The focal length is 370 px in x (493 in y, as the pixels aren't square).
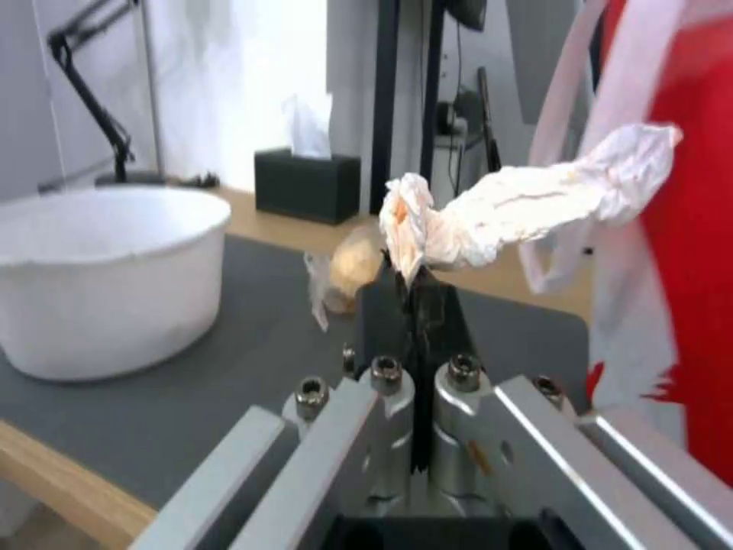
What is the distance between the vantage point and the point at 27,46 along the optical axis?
107.3cm

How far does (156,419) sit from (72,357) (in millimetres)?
87

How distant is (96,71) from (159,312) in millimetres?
968

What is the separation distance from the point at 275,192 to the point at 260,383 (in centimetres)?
52.3

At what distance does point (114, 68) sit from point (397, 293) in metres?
1.194

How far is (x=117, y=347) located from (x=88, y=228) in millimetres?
183

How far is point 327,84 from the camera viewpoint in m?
0.864

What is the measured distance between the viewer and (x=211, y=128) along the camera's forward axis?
0.966 m

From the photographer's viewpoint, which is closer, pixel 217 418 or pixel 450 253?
pixel 450 253

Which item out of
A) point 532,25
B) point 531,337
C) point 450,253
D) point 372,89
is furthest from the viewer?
point 532,25

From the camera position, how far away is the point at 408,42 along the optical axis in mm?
1251

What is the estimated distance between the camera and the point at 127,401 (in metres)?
0.317

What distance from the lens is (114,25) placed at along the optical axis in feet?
3.177

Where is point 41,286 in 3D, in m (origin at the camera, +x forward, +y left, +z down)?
(0.288, 0.256, 0.008)

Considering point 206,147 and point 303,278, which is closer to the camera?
point 303,278

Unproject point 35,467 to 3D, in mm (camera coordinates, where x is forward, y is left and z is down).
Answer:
(263, 237, 104)

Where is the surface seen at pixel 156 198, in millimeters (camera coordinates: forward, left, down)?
(470, 270, -71)

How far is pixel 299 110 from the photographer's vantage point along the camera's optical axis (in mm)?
767

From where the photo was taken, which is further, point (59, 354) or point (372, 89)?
point (372, 89)

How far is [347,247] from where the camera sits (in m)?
0.468

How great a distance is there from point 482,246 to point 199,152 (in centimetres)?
102.0

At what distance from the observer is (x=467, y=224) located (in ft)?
0.462

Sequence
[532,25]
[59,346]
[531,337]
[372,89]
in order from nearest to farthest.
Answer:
[59,346] → [531,337] → [372,89] → [532,25]
